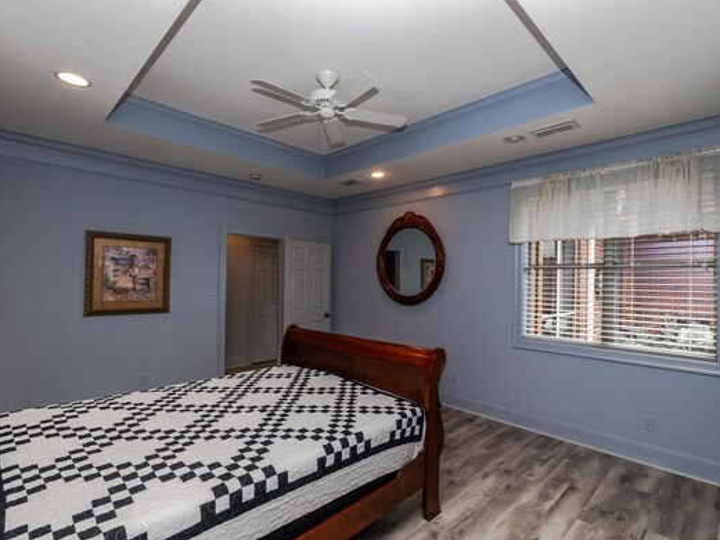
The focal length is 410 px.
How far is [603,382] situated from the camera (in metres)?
3.35

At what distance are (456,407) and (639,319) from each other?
6.52 feet

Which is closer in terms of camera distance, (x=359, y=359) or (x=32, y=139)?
(x=359, y=359)

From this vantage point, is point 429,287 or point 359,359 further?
point 429,287

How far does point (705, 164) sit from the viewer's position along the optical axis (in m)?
2.89

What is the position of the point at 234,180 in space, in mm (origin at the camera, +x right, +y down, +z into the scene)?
(-1440, -1028, 4805)

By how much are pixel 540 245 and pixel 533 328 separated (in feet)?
2.58

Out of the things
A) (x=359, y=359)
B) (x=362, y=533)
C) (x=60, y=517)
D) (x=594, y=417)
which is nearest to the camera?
(x=60, y=517)

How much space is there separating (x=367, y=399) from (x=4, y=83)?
293 cm

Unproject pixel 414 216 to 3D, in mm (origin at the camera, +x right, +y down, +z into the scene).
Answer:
(643, -620, 4793)

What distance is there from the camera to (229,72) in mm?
2843

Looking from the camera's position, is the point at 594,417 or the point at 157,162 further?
the point at 157,162

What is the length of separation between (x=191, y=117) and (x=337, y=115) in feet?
5.30

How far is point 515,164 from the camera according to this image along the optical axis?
3.91 meters

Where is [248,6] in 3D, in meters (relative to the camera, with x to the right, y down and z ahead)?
(-0.58, -1.37, 2.17)

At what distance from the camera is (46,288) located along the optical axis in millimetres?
3684

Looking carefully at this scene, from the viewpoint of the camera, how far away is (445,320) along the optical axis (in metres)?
4.51

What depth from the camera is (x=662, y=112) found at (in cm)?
279

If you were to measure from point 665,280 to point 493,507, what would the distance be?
2.14 meters

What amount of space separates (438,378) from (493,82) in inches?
82.0

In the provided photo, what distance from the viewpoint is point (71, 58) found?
2.29 m

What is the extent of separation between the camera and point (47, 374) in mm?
3668

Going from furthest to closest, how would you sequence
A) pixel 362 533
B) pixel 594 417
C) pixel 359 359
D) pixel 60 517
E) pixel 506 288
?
pixel 506 288 → pixel 594 417 → pixel 359 359 → pixel 362 533 → pixel 60 517
